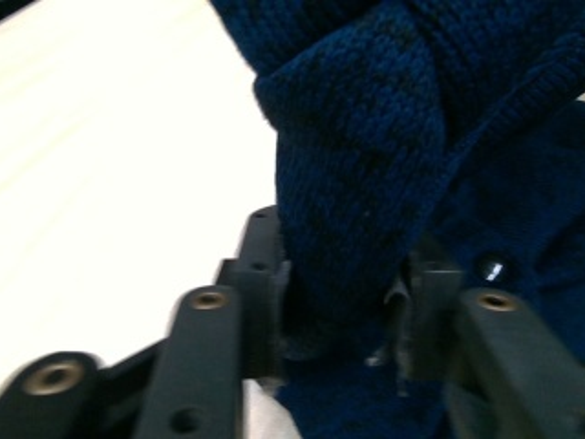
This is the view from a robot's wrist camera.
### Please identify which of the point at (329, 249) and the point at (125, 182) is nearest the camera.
The point at (329, 249) is closest.

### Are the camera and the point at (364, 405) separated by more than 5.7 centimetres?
yep

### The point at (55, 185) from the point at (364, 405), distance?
Estimated: 21 centimetres.

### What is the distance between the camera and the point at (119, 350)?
It's about 17 centimetres away.

